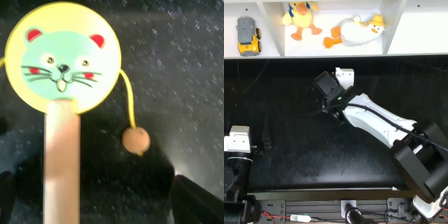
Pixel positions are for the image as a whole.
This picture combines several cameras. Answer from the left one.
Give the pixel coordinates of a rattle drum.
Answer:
(63, 57)

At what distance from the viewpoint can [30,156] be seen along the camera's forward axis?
0.317ft

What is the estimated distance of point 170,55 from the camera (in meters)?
0.103

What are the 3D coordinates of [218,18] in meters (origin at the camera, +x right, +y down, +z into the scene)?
(0.053, -0.047, 0.108)

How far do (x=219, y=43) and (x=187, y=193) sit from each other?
7.5cm

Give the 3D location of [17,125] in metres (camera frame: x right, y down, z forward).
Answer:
(-0.047, 0.007, 0.096)

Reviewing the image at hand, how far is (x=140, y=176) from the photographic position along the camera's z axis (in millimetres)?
102

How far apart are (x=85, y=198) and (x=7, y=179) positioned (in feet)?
0.125

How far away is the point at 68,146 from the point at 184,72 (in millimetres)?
67

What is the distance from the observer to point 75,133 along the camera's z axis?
87 millimetres

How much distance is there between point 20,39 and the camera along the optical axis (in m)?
0.077

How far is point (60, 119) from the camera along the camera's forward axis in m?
0.083

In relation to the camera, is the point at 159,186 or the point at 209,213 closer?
the point at 209,213

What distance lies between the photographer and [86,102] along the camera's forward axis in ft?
0.284

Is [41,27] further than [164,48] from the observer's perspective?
No

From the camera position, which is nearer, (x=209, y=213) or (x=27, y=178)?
(x=209, y=213)

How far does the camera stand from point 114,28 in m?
0.100

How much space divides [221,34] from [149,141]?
0.214 ft
